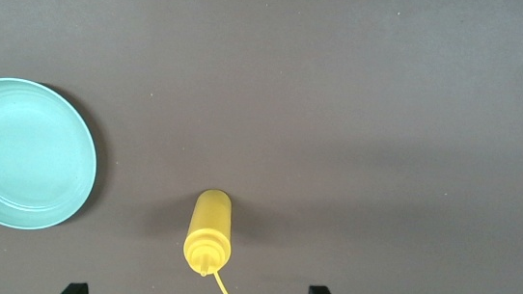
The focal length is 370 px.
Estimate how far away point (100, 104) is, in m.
0.479
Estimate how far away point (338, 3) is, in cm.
44.5
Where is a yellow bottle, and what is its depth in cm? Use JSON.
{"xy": [207, 250], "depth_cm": 36.5}
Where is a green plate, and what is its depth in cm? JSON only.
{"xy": [18, 148], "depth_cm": 49.0}
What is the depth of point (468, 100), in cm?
46.9
